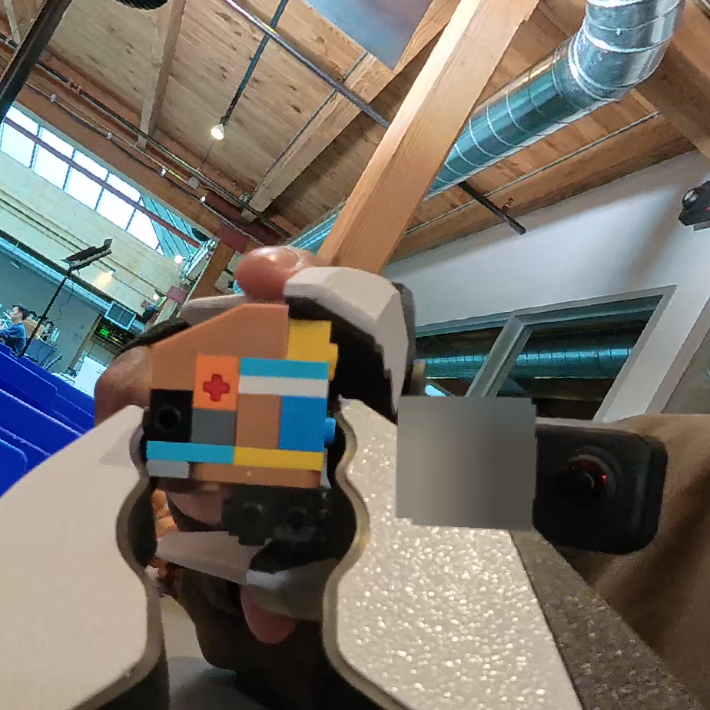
Tell me the distance from the viewpoint to the spot at (644, 273). In m, please. -> 3.07 meters
What distance is there between the spot at (612, 273) and the spot at (563, 265)? In m, please. -> 0.37 meters
How much distance lies between the spot at (436, 263) and the spot at (505, 310), point to point? In m, please. -> 1.18 meters
